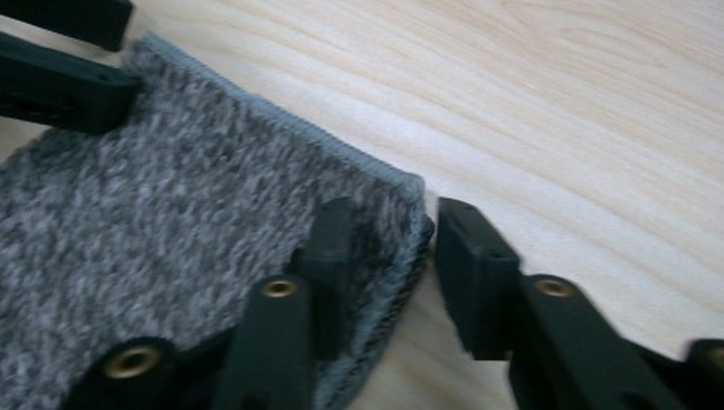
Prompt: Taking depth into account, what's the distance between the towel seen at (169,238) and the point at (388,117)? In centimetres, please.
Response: Roughly 8.1 centimetres

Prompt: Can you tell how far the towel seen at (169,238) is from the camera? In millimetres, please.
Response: Roughly 93 millimetres

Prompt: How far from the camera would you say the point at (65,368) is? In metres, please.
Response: Roughly 0.085 metres

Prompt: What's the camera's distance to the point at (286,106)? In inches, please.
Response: Roughly 5.4 inches

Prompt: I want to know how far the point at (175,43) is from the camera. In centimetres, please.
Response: Roughly 15.2 centimetres

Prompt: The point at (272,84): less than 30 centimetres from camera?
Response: Yes

